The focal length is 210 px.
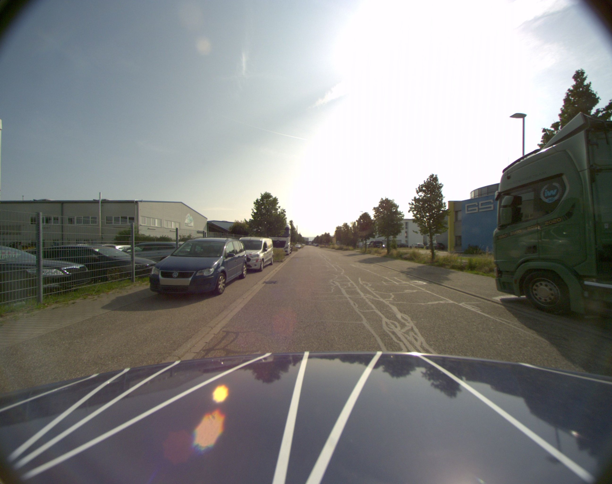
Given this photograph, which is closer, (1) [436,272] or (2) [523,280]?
(2) [523,280]

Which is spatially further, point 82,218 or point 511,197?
point 82,218

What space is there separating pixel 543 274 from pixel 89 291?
11948 millimetres

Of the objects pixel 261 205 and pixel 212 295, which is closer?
pixel 212 295

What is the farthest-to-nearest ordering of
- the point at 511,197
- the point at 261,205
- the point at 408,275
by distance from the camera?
1. the point at 261,205
2. the point at 408,275
3. the point at 511,197

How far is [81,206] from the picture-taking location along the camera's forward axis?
28.9 meters

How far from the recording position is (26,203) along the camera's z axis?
1138 inches

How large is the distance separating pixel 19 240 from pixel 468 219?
1377 inches

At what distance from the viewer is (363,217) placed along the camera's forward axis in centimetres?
2953

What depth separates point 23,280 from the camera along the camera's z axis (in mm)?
4868

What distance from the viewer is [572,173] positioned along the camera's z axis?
13.1ft

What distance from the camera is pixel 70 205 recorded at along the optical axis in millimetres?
28932

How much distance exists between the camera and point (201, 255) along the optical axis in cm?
766

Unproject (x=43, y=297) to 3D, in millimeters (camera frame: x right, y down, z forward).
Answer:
(-6081, 1226, 4949)

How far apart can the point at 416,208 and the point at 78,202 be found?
4069 centimetres

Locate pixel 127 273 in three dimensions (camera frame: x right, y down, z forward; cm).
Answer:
(-634, 102, 759)

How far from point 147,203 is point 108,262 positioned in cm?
3000

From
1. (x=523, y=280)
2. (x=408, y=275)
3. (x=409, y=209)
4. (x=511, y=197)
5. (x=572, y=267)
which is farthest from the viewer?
(x=409, y=209)

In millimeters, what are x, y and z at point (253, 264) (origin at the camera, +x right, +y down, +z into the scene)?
(-2563, 957, 10236)

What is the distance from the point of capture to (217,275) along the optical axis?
5908 mm

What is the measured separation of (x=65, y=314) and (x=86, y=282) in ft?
4.52

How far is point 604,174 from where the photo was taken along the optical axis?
3.83 m

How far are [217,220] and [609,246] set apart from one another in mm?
71512
